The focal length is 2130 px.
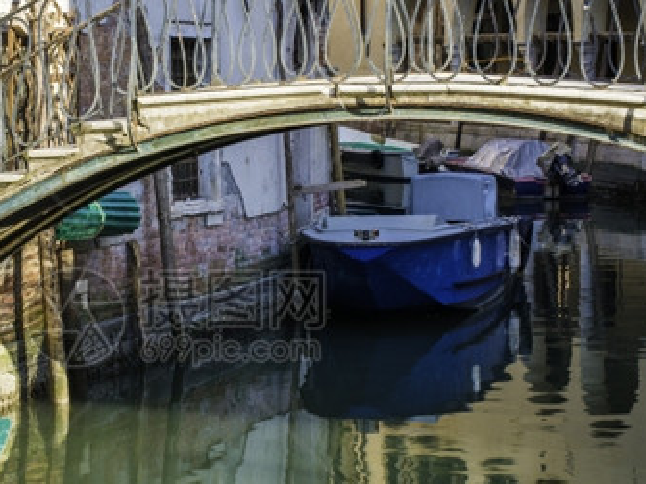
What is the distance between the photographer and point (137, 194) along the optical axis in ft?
45.3

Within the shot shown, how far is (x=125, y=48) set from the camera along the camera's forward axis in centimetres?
1343

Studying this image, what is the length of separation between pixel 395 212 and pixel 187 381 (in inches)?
215

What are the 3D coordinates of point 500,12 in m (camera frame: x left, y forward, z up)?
(-2.32, 28.29, 3.01)

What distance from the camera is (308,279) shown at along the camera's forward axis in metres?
16.0

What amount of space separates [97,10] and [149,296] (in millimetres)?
2006

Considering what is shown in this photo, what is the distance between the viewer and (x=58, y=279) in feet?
42.0

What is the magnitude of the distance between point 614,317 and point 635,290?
123cm

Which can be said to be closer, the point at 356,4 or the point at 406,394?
the point at 406,394

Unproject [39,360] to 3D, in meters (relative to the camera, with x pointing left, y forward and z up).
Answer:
(1.70, 12.66, -0.71)

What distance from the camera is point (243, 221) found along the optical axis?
49.6ft

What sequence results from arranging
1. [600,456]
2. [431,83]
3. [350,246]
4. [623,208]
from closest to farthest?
1. [431,83]
2. [600,456]
3. [350,246]
4. [623,208]

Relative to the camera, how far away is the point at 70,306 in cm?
1297

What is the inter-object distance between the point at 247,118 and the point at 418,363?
490 cm

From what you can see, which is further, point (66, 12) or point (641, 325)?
point (641, 325)

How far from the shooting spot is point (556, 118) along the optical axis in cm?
971

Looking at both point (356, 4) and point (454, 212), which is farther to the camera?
point (356, 4)

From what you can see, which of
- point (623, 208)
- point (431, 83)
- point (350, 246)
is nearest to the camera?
point (431, 83)

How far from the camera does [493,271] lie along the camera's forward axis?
17.2 m

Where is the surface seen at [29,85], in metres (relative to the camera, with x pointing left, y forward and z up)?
(1.66, 12.06, 0.89)

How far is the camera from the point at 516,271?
1855 cm

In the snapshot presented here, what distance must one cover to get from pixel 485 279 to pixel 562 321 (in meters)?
0.81

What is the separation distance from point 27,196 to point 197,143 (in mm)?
888
